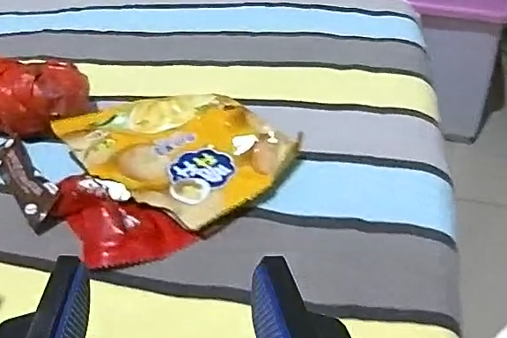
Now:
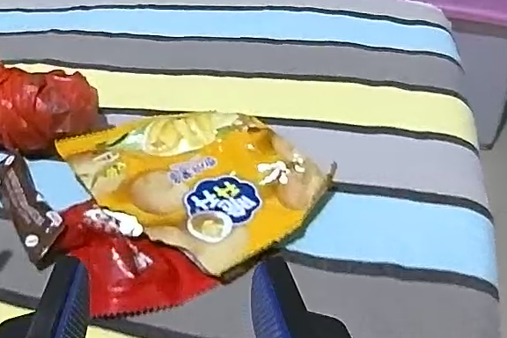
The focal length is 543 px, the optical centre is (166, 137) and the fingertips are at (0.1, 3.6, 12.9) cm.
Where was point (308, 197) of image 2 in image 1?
[277, 163]
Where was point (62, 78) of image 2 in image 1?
[56, 68]
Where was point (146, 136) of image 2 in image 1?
[132, 117]
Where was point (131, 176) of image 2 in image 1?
[119, 150]
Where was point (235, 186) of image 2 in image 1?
[212, 156]
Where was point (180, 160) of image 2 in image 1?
[162, 136]
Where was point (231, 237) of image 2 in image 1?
[209, 199]
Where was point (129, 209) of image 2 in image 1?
[118, 177]
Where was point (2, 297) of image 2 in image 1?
[5, 260]
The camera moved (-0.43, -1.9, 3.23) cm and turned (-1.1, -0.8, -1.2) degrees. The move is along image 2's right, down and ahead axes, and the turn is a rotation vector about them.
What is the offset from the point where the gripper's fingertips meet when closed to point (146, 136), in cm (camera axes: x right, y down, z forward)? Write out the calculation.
In image 1: (132, 117)
Lens distortion: small
With the camera's turn undone = (132, 117) rotated by (1.1, 0.8, 1.2) degrees = (140, 106)
Disparity in y = 106 - 136 = -30 px
Pixels from centre = 106 - 137 = -31 px
Depth = (focal length × move down - pixels from centre × move ahead) / disparity = (543 × (-1.9) - (-31) × 3.23) / (-30) = (-1031.7 - (-100.13)) / (-30) = -931.57 / (-30) = 31.1 cm
Right of the camera = (x - centre x) × depth / focal length = (146 - 166) × 31.1 / 543 = -1.1 cm
Down from the camera = (y - centre y) × depth / focal length = (136 - 137) × 31.1 / 543 = -0.1 cm
From the fingertips = (right, down, depth) - fingertips = (-1.1, -0.1, 31.1) - (0.1, 3.6, 12.9) = (-1.2, -3.7, 18.2) cm
Between the fingers? no
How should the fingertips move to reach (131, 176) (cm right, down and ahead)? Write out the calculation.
In image 1: (119, 150)
Lens distortion: small
With the camera's turn undone = (119, 150) rotated by (1.1, 0.8, 1.2) degrees = (126, 139)
Disparity in y = 139 - 176 = -37 px
Pixels from centre = 139 - 137 = 2 px
Depth = (focal length × move down - pixels from centre × move ahead) / disparity = (543 × (-1.9) - 2 × 3.23) / (-37) = (-1031.7 - 6.46) / (-37) = -1038.16 / (-37) = 28.1 cm
Right of the camera = (x - centre x) × depth / focal length = (131 - 166) × 28.1 / 543 = -1.8 cm
Down from the camera = (y - centre y) × depth / focal length = (176 - 137) × 28.1 / 543 = 2.0 cm
From the fingertips = (right, down, depth) - fingertips = (-1.8, 2.0, 28.1) - (0.1, 3.6, 12.9) = (-1.9, -1.6, 15.2) cm
Between the fingers? no
